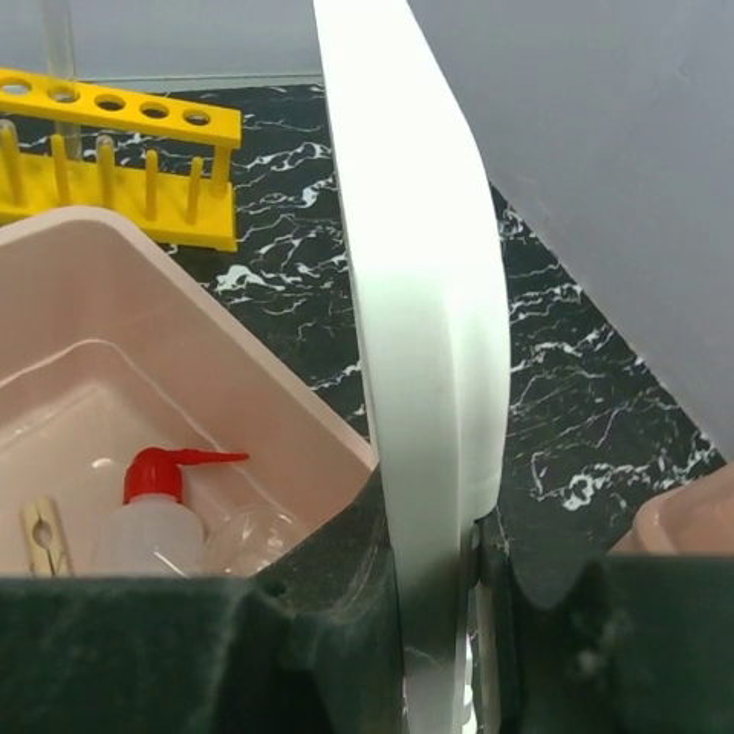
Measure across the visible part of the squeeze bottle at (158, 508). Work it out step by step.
Physical size ≈ 5.2 cm
Opposite edges: (124, 493), (202, 528)
Size in pixels = √((202 − 124)² + (528 − 493)²) = 85 px
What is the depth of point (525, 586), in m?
0.070
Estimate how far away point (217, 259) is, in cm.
57.8
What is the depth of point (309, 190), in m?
0.671
